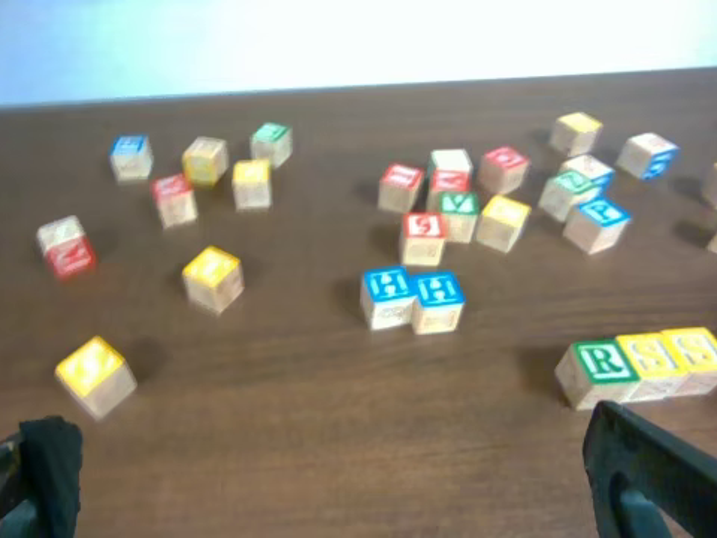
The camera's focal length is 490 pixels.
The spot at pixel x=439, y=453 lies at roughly 0.291 metres from the camera.
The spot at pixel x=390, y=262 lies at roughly 0.403 metres from the camera.
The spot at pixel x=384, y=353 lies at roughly 0.339 metres from the camera.
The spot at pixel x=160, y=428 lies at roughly 0.290 metres from the camera.
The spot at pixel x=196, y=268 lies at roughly 0.345 metres from the camera.
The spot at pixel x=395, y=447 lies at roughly 0.292 metres from the camera.
